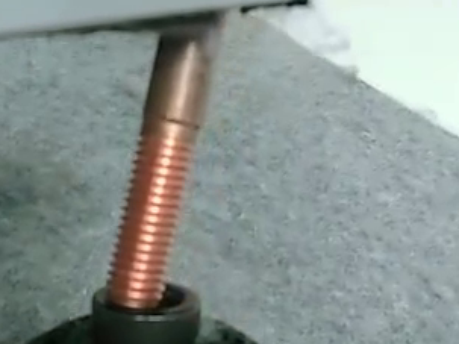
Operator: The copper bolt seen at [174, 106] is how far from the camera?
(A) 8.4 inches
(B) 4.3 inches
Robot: B
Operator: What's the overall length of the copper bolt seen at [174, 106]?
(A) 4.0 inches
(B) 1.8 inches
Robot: B
